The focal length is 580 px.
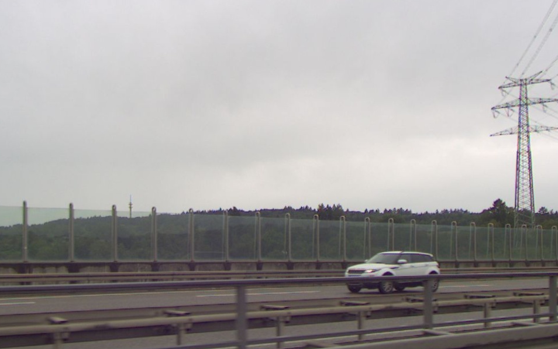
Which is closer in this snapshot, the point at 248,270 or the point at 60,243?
the point at 60,243

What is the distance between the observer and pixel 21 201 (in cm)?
2310

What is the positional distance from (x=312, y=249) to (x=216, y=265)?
639cm

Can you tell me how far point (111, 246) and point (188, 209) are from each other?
432cm

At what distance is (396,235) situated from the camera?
36.5 meters

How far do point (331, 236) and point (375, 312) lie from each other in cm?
2533

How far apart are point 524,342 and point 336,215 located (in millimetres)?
28747

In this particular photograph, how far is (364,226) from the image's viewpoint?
35059mm

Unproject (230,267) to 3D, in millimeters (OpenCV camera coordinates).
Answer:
(-2353, 4349, 27555)

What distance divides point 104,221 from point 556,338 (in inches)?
876

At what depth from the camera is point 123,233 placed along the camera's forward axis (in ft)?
84.6

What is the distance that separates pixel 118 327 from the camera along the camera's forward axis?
5.45 m

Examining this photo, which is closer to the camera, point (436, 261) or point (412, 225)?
point (436, 261)

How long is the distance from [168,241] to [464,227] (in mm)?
22237

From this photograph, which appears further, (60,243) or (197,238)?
(197,238)

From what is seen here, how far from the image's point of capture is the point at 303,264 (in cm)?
3192

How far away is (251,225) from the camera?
30268mm

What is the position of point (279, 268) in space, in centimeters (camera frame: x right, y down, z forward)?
(1, 461, 2930)

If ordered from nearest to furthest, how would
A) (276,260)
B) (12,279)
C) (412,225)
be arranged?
1. (12,279)
2. (276,260)
3. (412,225)

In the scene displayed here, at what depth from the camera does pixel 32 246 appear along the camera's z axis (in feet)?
75.4

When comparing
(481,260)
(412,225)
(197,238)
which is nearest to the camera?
(197,238)

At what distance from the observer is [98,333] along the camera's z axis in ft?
18.8

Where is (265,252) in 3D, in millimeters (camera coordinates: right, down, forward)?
(-722, 4014, 30615)
